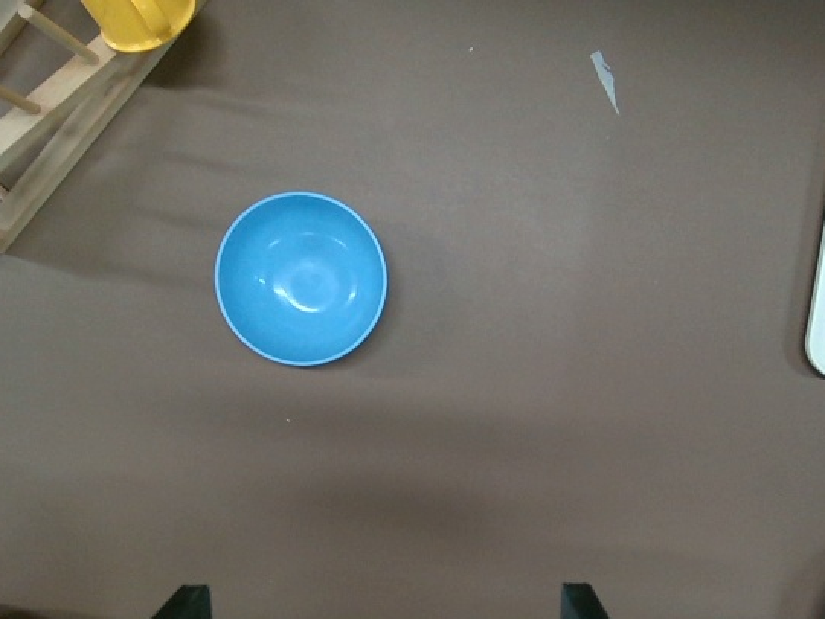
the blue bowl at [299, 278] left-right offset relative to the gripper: left: 10 centimetres
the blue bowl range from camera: 50 centimetres
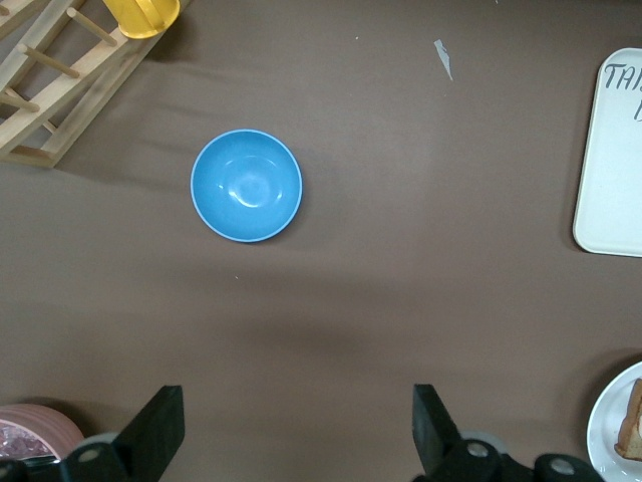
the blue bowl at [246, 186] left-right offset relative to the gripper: left: 9 centimetres
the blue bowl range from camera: 50 centimetres
